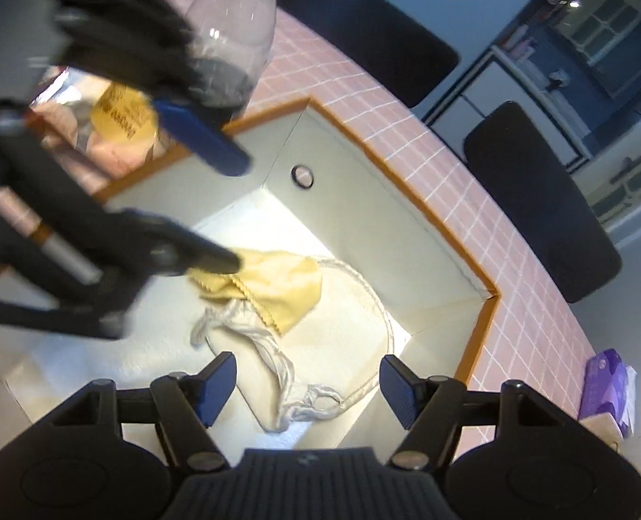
I'd like to know the distance between pixel <594, 176> and the yellow cloth at pixel <278, 285>. Reply in plain English.
That's roughly 1871 mm.
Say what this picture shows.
Black and blue gripper fingers are over a white box with an orange-brown rim, which holds a white drawstring pouch and a yellow cloth and sits on a pink tiled-pattern table with dark chairs beyond it.
Quick one: depth of the white drawstring pouch at pixel <264, 374>? Reply in plain English.
The white drawstring pouch at pixel <264, 374> sits about 247 mm away.
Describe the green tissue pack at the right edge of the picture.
The pack at the right edge is purple, not green, with white material showing at one side.
Not the pixel distance, the real one: how far is pixel <441, 8> from the white drawstring pouch at pixel <264, 374>? Reply in plain English.
I get 1949 mm.
